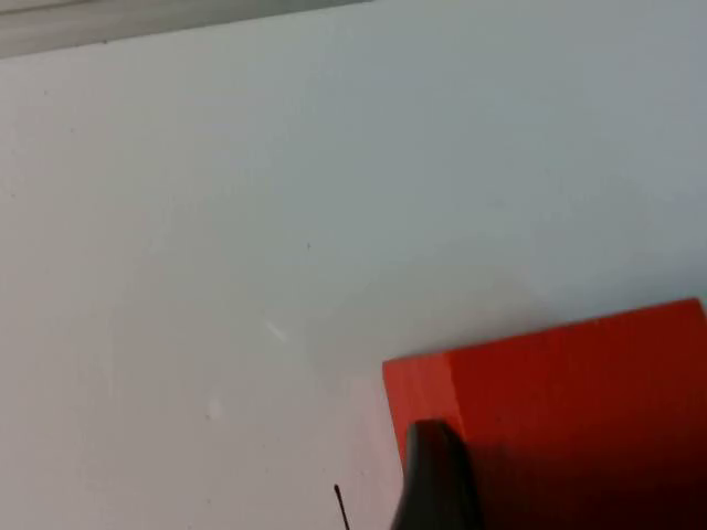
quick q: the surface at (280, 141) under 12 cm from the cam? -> Nope
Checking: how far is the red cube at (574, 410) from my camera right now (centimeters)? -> 10.8 cm
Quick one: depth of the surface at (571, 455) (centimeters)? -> 10.6 cm
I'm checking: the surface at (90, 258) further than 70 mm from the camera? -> Yep
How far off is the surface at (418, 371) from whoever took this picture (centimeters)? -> 13.2 cm
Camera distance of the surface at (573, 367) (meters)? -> 0.110 m
